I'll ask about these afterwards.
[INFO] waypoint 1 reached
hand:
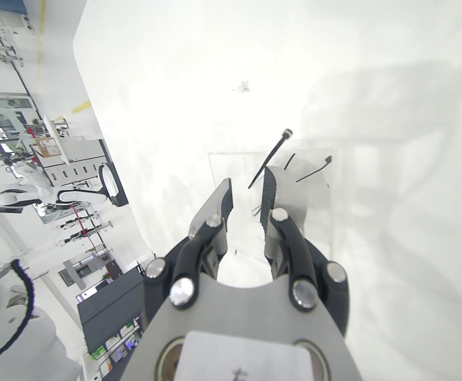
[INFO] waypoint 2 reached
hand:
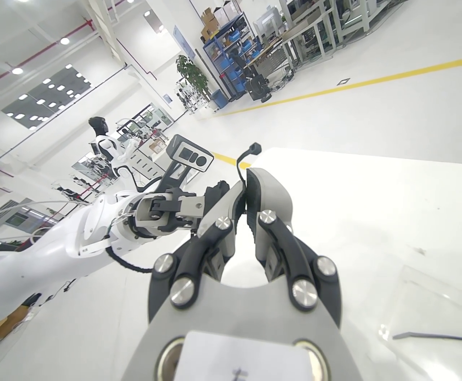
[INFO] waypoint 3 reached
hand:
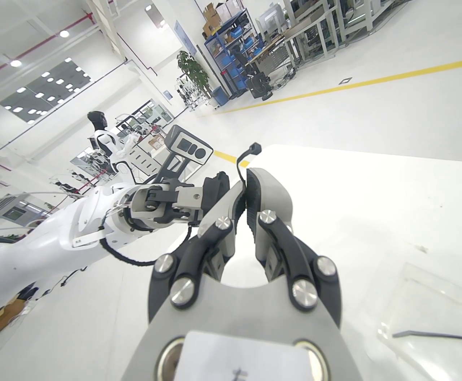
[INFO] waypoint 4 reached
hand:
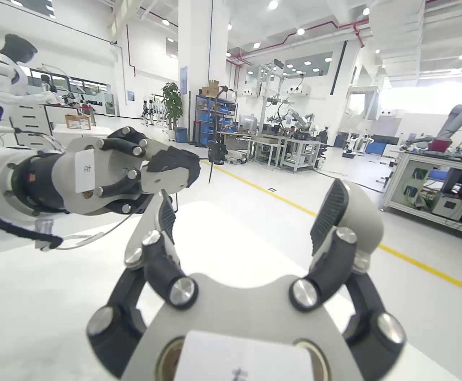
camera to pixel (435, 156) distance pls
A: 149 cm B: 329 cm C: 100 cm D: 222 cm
D
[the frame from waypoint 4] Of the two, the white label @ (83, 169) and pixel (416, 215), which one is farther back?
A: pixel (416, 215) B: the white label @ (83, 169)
A
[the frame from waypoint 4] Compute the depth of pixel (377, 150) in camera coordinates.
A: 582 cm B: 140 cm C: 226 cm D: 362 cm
A
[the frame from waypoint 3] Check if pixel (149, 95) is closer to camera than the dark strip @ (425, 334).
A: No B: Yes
A
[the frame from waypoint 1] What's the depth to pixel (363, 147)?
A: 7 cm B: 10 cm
B
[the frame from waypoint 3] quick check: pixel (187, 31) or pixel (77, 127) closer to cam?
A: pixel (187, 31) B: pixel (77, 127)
A
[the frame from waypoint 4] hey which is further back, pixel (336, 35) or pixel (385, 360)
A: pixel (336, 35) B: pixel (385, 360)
A
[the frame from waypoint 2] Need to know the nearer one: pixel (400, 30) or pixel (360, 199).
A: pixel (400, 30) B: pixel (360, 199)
B
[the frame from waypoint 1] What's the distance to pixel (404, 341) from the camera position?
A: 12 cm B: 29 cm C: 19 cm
A
